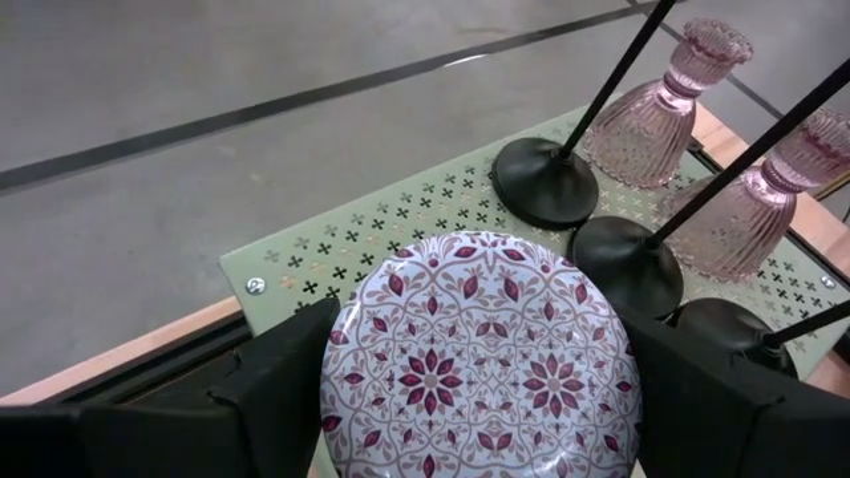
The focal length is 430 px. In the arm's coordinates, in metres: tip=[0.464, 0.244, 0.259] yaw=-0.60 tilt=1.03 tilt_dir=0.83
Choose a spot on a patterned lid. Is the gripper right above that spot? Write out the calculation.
Patterned lid: at (481, 357)
Where the gripper would land: (468, 317)
Offset right in the image ~ -0.005 m, ignoring height (the point only appears right of the landing spot because of the viewpoint)
Offset up in the image ~ -0.021 m
Image right, in the arm's axes = (cos(yaw), sin(yaw)) = (cos(-0.60), sin(-0.60)) = (0.825, -0.565)
Image up, in the arm's axes = (-sin(yaw), cos(yaw)) = (0.565, 0.825)
Move = offset right * image right + offset up * image up = -0.005 * (0.825, -0.565) + (-0.021) * (0.565, 0.825) = (-0.016, -0.015) m
Goal = tip + move = (0.464, 0.244) + (-0.016, -0.015) = (0.448, 0.229) m
Length of the move = sqrt((-0.016)**2 + (-0.015)**2) = 0.022 m
Lined up (within 0.02 m)? 0.022 >= 0.02, so no
